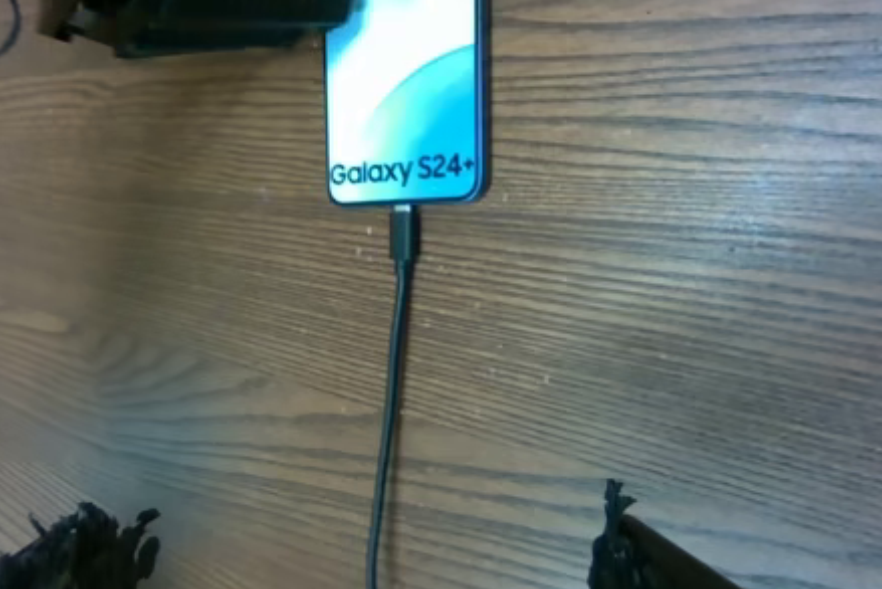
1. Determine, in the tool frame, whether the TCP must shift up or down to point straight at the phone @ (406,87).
up
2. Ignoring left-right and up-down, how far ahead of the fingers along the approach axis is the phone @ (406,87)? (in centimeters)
20 centimeters
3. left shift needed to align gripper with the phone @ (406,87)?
nope
